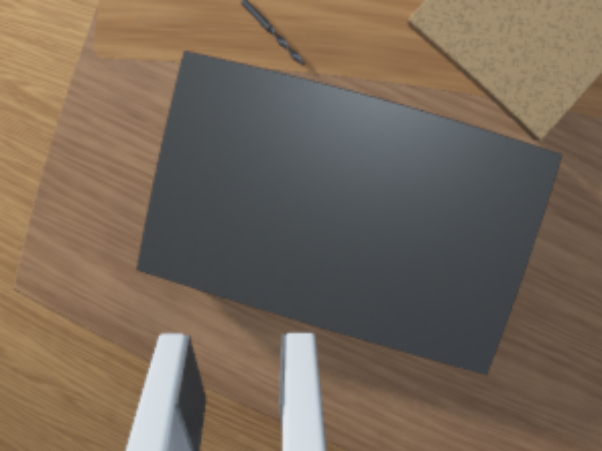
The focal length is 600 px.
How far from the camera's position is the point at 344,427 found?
0.443m

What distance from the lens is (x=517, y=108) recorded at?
0.360 metres

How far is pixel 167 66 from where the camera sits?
42.0 cm

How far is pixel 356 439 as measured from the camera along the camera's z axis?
443 mm

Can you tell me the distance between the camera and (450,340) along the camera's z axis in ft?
1.195

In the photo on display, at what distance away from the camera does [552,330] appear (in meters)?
0.404

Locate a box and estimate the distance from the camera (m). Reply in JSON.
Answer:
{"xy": [344, 210], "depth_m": 0.362}

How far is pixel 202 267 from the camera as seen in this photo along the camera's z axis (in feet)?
1.259
